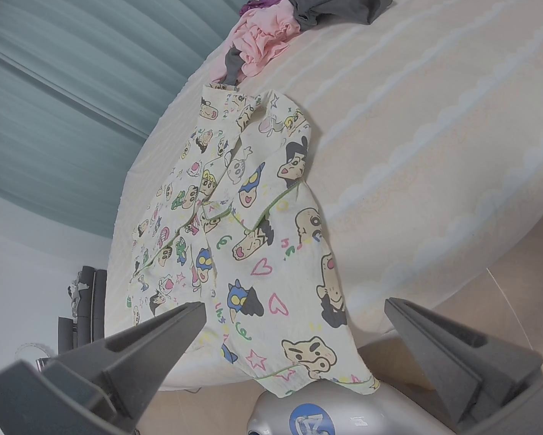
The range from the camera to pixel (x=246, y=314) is 19.5cm.
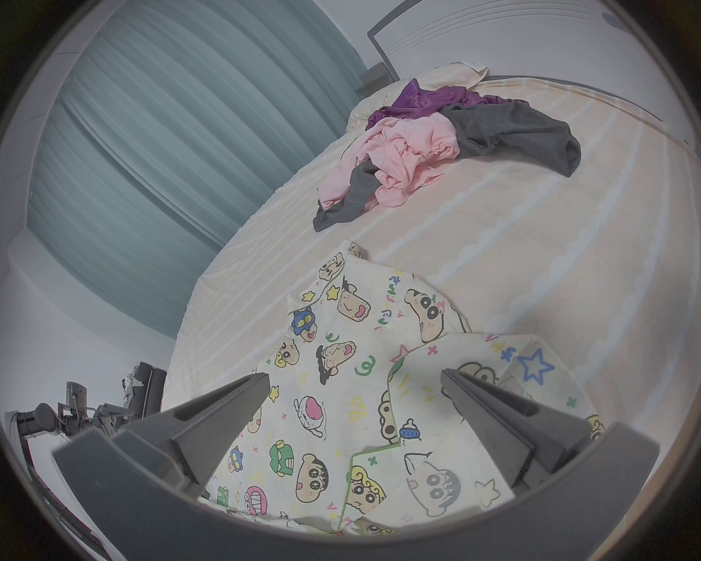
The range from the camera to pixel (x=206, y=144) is 91.1cm.
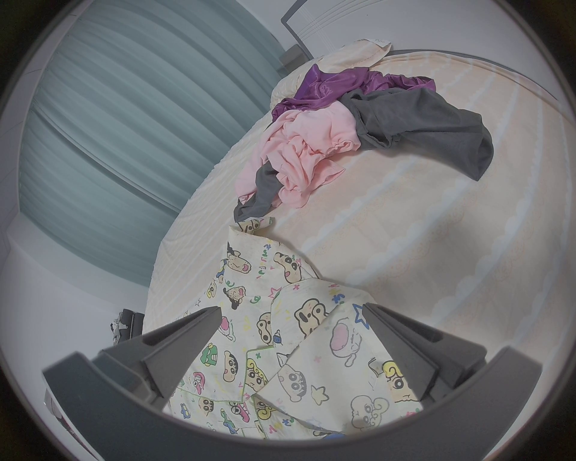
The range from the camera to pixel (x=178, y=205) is 133.8cm.
